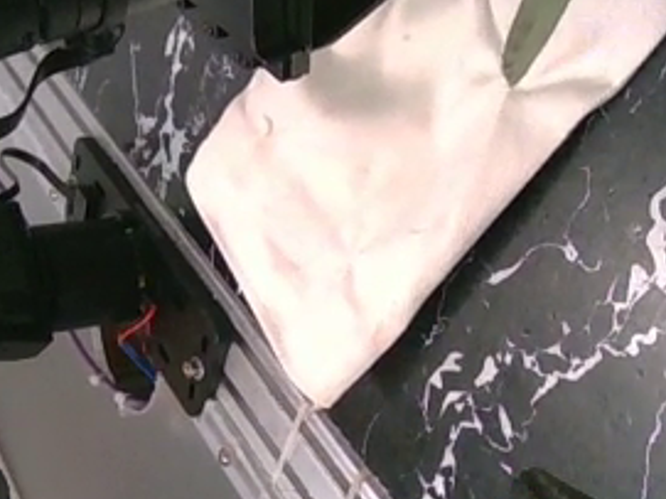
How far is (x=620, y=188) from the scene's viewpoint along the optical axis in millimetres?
306

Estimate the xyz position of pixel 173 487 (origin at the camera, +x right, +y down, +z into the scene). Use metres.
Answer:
(-0.100, 0.149, 0.586)

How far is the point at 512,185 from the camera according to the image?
1.087ft

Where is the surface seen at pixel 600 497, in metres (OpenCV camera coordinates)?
(0.090, 0.084, 0.322)

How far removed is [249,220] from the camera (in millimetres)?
449

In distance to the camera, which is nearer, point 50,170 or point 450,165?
point 450,165

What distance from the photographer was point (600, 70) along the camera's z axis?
0.989 feet

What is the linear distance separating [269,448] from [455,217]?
0.20 metres

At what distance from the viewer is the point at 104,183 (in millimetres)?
597

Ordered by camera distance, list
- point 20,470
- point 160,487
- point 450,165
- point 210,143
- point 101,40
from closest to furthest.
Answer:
point 101,40, point 450,165, point 210,143, point 160,487, point 20,470

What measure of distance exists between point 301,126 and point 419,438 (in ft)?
0.46

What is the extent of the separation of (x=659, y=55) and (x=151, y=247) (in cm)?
33.3

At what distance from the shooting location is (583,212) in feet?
1.04

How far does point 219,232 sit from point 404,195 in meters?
0.13

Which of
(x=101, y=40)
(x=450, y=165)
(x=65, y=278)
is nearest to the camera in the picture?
(x=101, y=40)

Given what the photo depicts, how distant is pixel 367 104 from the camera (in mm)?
389

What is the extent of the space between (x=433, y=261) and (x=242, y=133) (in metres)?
0.13

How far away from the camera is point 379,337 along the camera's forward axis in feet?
1.29

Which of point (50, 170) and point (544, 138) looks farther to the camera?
point (50, 170)

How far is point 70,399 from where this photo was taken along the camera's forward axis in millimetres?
712

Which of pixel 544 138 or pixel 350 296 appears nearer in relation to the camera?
pixel 544 138

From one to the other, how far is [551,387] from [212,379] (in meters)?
0.23

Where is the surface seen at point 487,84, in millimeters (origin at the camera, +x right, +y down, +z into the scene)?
(51, -53, 331)
